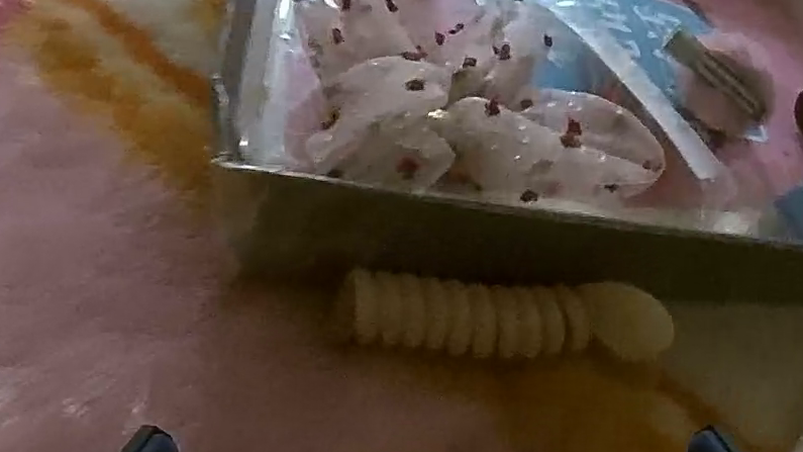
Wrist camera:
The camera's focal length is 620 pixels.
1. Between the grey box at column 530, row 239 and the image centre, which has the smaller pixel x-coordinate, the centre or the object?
the centre
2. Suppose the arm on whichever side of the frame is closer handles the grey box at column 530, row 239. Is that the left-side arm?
no
